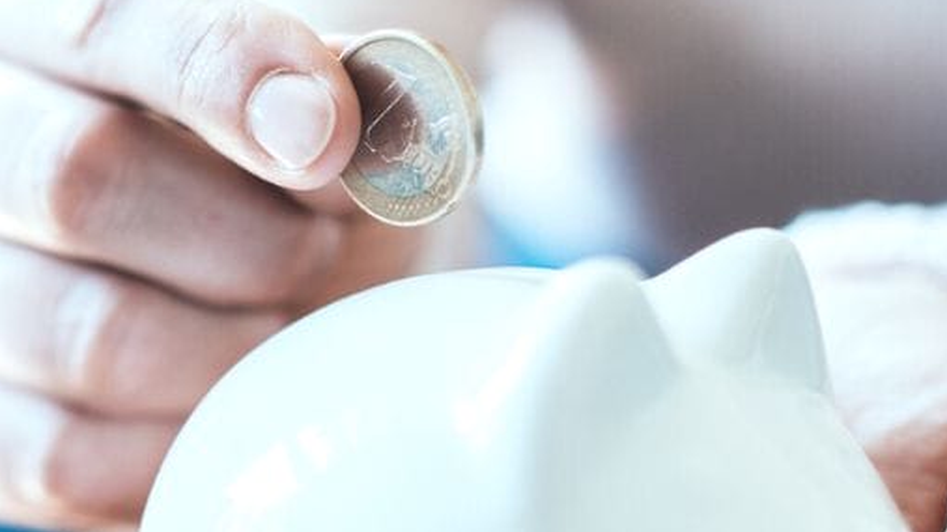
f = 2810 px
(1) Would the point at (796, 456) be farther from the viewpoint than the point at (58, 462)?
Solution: no
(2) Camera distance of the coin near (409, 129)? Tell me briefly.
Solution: About 35.3 cm from the camera.
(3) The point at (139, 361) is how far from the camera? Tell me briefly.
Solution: Close to 39.8 cm.
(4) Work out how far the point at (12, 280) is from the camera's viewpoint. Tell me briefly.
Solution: 40.2 cm.
